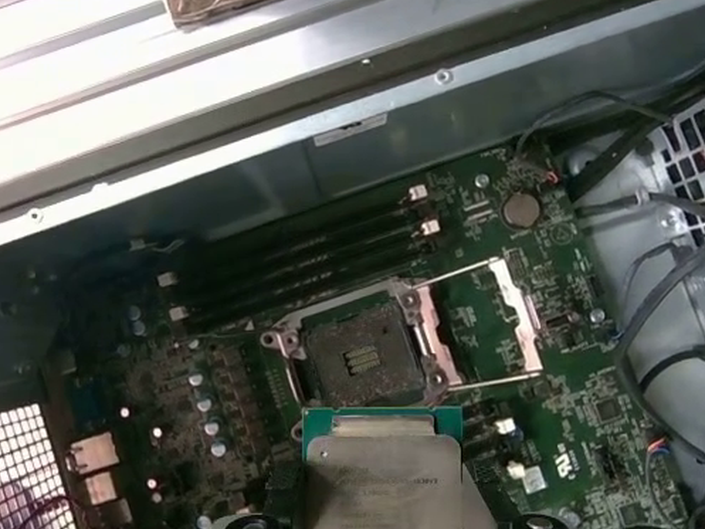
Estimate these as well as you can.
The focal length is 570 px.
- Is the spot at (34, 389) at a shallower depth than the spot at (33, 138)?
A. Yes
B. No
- A
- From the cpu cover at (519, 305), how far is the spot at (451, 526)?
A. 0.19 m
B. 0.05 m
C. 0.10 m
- A
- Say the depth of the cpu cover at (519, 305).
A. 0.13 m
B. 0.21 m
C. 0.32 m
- C
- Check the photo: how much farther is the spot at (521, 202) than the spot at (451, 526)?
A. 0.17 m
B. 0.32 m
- A
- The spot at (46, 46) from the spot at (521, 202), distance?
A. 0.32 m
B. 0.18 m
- A
